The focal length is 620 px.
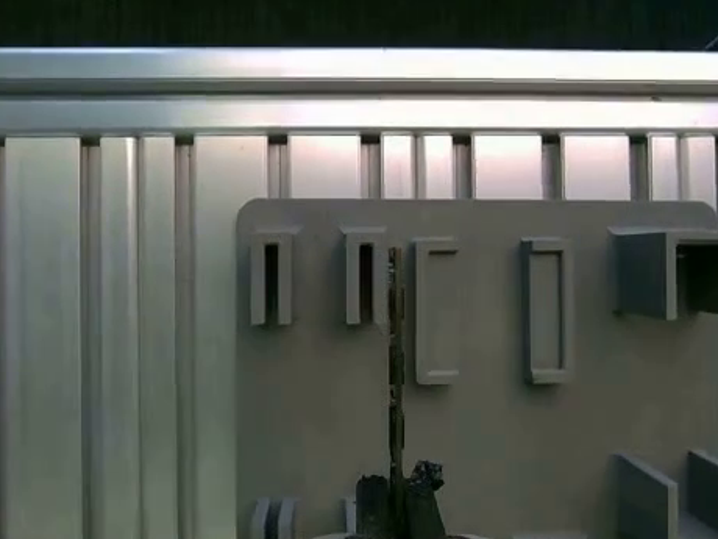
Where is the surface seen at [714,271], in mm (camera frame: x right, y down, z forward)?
(143, 1, 248)

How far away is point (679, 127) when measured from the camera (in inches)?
10.68

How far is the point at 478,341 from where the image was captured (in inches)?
10.26

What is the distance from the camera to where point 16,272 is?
10.08 inches

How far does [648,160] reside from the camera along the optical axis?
27.2 centimetres

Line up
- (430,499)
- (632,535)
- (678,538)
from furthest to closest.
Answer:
(632,535)
(678,538)
(430,499)

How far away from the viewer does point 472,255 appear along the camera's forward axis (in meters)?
0.26

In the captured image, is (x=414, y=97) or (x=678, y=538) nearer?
(x=678, y=538)

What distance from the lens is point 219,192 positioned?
0.851 ft

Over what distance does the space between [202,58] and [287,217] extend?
77mm

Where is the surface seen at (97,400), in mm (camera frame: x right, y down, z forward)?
(-110, 55, 260)

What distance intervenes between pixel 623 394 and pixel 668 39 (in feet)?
3.53

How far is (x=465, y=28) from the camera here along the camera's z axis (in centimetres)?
108.2

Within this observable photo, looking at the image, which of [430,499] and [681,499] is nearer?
[430,499]

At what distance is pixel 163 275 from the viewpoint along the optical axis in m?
0.26

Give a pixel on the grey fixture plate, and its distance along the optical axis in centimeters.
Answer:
(481, 438), 26.2 centimeters

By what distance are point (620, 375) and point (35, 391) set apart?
0.25 metres

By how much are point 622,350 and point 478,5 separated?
3.171 ft
